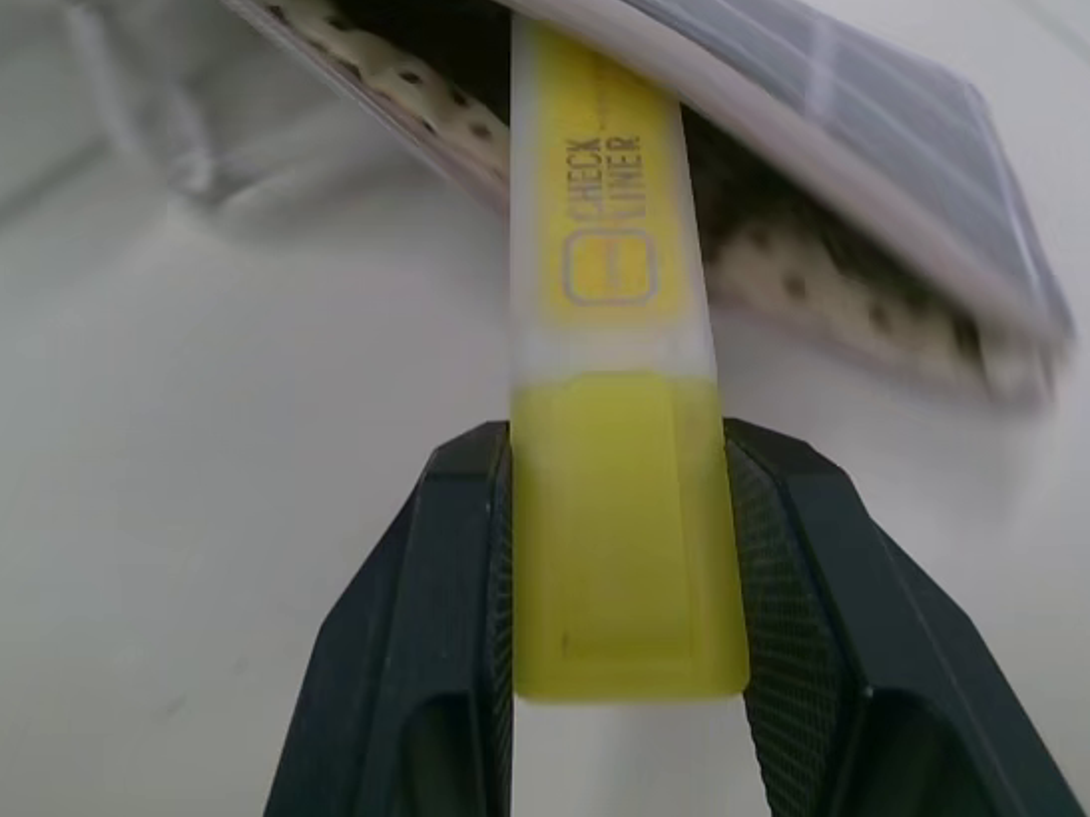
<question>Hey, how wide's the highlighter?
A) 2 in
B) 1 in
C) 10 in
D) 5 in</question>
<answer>B) 1 in</answer>
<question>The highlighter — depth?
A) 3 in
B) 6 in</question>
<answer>A) 3 in</answer>
